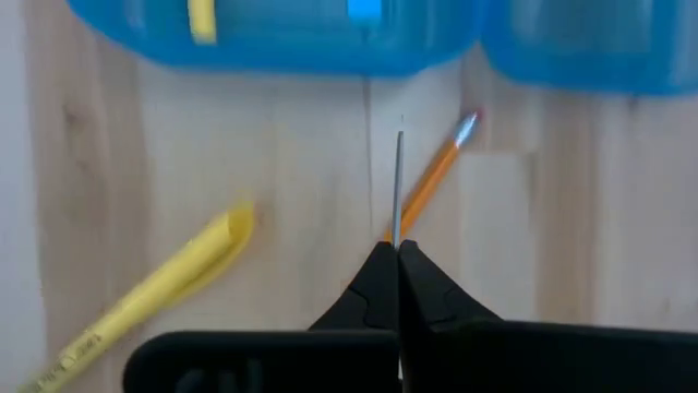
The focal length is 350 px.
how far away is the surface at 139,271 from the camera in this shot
0.142 m
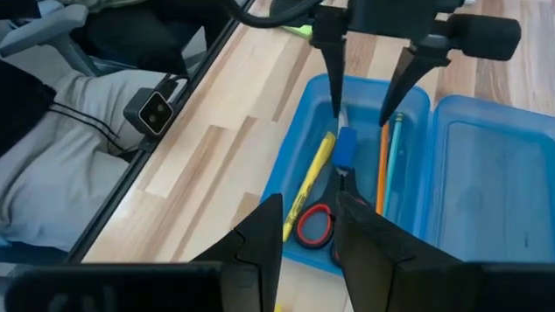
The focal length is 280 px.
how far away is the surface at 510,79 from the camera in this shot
0.345 m
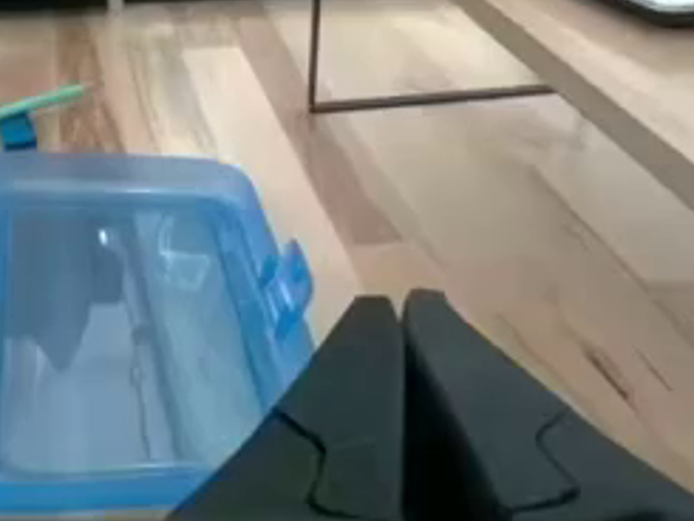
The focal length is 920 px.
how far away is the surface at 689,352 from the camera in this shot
0.405 m
